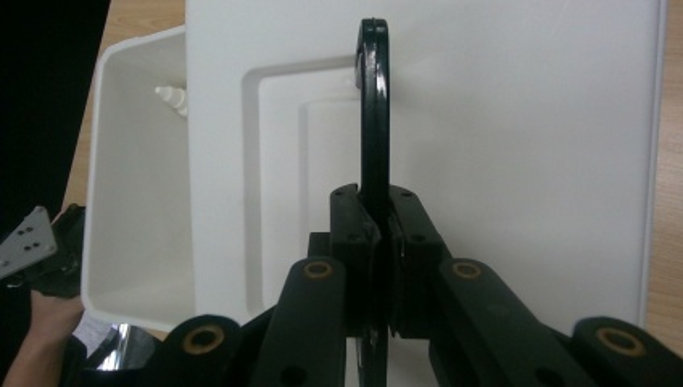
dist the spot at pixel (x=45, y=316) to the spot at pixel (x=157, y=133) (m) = 0.255
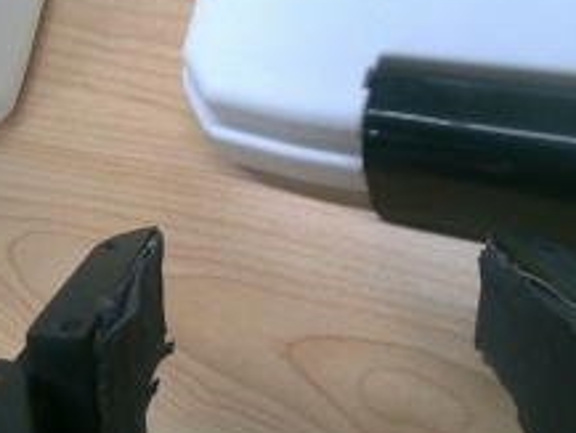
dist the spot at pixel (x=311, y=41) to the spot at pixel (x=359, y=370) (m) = 0.078
